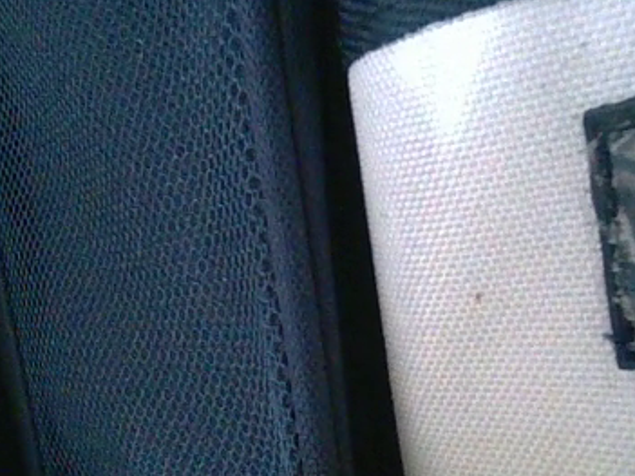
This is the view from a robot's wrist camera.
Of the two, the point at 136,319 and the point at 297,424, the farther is the point at 136,319.
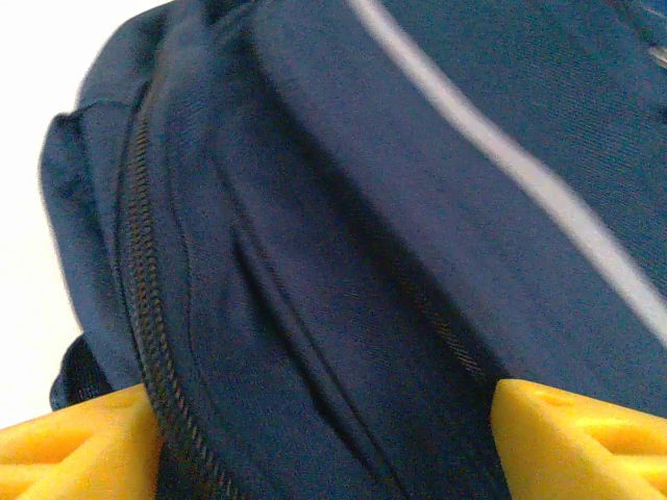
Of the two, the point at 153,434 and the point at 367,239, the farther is the point at 367,239.
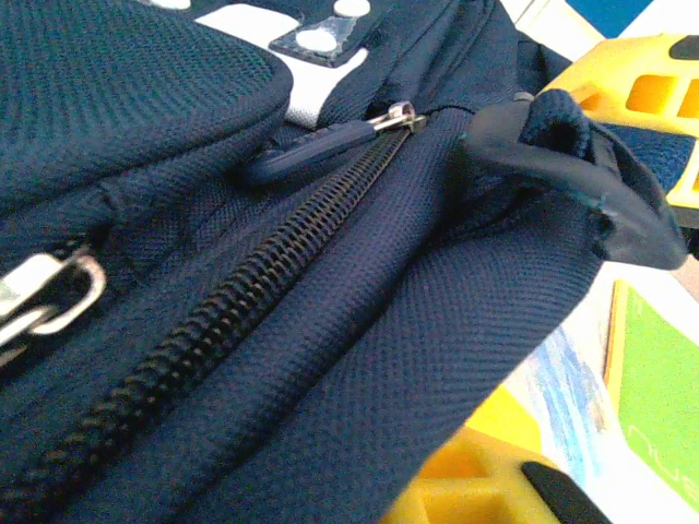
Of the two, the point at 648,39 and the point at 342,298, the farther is the point at 648,39.
